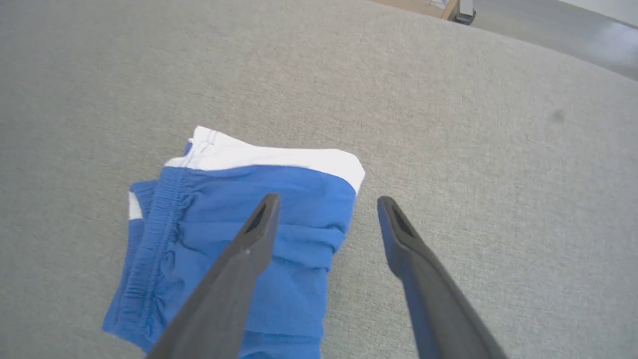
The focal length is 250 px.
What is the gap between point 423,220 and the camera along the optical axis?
8.11 inches

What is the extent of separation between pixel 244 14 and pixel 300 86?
0.12 m

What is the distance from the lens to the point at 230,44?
0.26 m

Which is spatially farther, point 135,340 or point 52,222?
point 52,222

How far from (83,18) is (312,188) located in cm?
34.3

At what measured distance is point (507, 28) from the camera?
0.76 m

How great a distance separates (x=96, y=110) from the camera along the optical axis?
228mm

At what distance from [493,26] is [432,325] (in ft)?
3.34

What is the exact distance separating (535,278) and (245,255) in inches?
9.51

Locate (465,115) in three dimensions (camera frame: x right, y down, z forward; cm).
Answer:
(14.3, -6.2, 24.0)

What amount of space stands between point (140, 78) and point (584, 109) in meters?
0.47

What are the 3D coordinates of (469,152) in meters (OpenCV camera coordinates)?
(0.139, -0.025, 0.227)

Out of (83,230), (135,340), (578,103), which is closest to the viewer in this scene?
(135,340)

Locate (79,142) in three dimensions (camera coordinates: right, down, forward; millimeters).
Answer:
(-219, -34, 218)

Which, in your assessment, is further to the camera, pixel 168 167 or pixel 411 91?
pixel 411 91

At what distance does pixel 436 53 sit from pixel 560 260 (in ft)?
0.76

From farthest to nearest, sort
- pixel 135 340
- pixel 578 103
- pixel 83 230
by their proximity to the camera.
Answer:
1. pixel 578 103
2. pixel 83 230
3. pixel 135 340

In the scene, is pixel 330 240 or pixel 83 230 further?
pixel 83 230

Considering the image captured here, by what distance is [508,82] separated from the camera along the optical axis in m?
0.26

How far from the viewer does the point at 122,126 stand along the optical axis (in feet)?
0.73

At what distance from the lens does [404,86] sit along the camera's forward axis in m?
0.25

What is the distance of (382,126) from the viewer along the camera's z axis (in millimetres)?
231

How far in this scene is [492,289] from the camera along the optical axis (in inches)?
7.62
